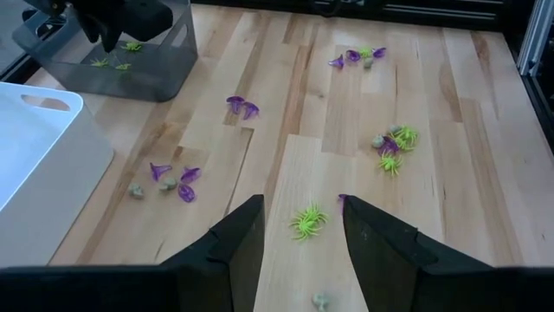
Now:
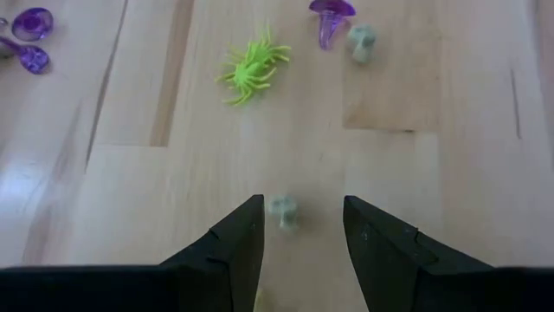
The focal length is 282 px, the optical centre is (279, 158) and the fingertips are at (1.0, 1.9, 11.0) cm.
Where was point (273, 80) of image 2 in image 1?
[319, 232]
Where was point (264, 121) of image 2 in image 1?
[313, 253]
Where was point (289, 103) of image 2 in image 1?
[326, 245]
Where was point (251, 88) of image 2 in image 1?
[307, 233]
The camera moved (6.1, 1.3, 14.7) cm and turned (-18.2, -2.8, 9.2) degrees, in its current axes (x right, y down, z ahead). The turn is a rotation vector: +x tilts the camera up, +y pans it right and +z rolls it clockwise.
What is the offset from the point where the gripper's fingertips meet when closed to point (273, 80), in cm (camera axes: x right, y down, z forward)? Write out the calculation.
Match in image 1: (319, 232)
Lens distortion: small
With the camera's turn undone = (319, 232) rotated by (18.2, 2.8, -9.2) degrees = (336, 133)
Disparity in x = 336 - 273 = 63 px
Pixels from centre = 336 - 279 = 57 px
Depth = (focal length × move right - pixels from centre × move ahead) / disparity = (282 × 6.1 - 57 × 14.7) / 63 = (1720.2 - 837.9) / 63 = 882.3 / 63 = 14.0 cm
Right of the camera = (x - centre x) × depth / focal length = (273 - 279) × 14.0 / 282 = -0.3 cm
Down from the camera = (y - centre y) × depth / focal length = (80 - 158) × 14.0 / 282 = -3.9 cm
Offset = (right, down, depth) - fingertips = (-0.3, -3.9, 14.0) - (1.0, 1.9, 11.0) = (-1.3, -5.8, 3.0) cm
Would closing now pinch that exact spot? no
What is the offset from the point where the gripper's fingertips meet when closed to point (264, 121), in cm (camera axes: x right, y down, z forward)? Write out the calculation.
Match in image 1: (313, 253)
Lens distortion: small
With the camera's turn undone = (313, 253) rotated by (18.2, 2.8, -9.2) degrees = (332, 153)
Disparity in x = 332 - 264 = 68 px
Pixels from centre = 332 - 279 = 53 px
Depth = (focal length × move right - pixels from centre × move ahead) / disparity = (282 × 6.1 - 53 × 14.7) / 68 = (1720.2 - 779.1) / 68 = 941.1 / 68 = 13.8 cm
Right of the camera = (x - centre x) × depth / focal length = (264 - 279) × 13.8 / 282 = -0.7 cm
Down from the camera = (y - centre y) × depth / focal length = (121 - 158) × 13.8 / 282 = -1.8 cm
Offset = (right, down, depth) - fingertips = (-0.7, -1.8, 13.8) - (1.0, 1.9, 11.0) = (-1.7, -3.7, 2.8) cm
Would closing now pinch that exact spot? no
